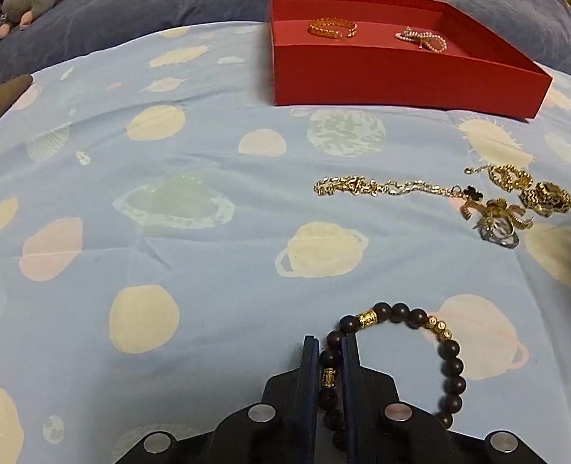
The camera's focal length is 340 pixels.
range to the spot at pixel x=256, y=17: 27.7 in
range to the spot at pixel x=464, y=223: 6.7 in
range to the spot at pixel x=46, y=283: 5.8 in
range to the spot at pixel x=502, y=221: 6.7 in
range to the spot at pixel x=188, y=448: 2.7 in
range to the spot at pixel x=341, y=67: 8.5 in
